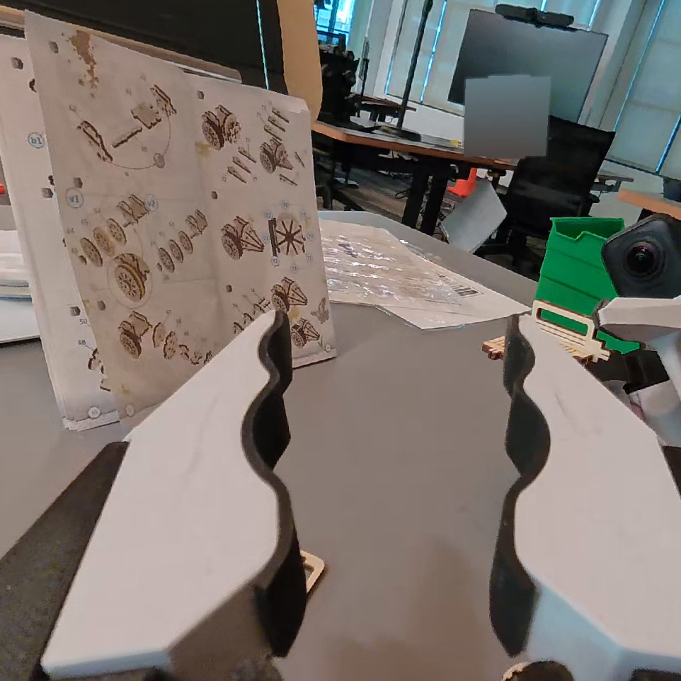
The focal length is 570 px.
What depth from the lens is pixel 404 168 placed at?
2805 millimetres

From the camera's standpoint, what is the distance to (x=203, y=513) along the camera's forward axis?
0.264 ft

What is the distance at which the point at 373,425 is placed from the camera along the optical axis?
32.3cm

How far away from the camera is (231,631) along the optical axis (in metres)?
0.066

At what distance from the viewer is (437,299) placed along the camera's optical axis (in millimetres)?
546

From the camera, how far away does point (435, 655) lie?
19.1 centimetres

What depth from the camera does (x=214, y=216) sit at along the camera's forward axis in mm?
326

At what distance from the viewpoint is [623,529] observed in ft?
0.235

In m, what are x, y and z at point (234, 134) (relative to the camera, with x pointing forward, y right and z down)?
(0.334, -0.056, -0.113)

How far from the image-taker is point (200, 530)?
78 mm
